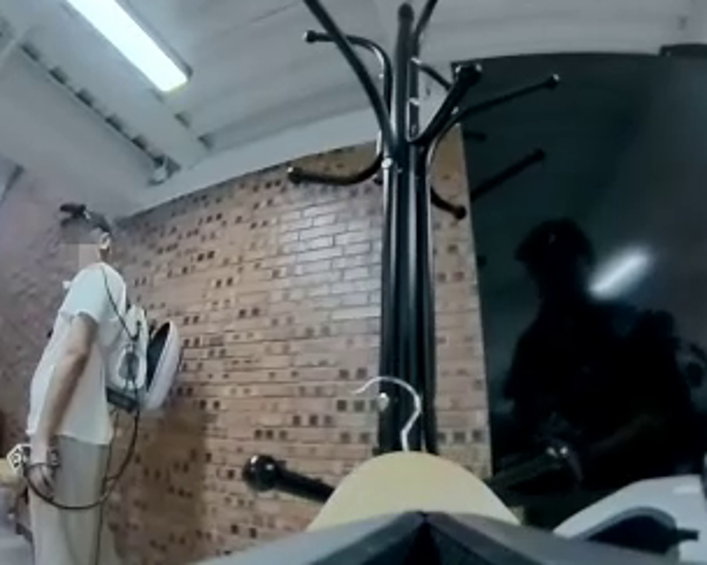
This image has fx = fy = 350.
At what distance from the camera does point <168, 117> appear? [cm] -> Around 189 cm
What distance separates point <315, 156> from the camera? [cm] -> Around 169 cm
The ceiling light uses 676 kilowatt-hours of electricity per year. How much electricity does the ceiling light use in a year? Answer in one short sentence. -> The ceiling light uses 676 kilowatt-hours per year.
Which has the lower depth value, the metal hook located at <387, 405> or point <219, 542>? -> The metal hook located at <387, 405>
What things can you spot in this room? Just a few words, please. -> Coat rack, hanger, person, brick wall, ceiling light, dark glossy panel
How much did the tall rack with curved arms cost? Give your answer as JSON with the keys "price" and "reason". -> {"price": null, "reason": "The photo doesn't show what the rack cost."}
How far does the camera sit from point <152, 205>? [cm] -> Around 208 cm
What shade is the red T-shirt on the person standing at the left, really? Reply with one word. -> White
